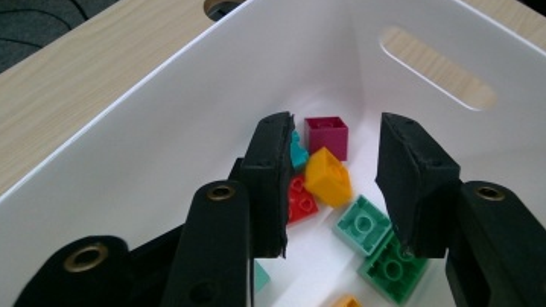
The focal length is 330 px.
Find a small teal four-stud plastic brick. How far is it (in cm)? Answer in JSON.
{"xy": [364, 227], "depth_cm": 24.1}
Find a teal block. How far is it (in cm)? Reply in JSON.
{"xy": [262, 278], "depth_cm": 20.8}
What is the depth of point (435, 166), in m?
0.075
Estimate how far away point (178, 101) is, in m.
0.163
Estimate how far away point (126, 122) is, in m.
0.141
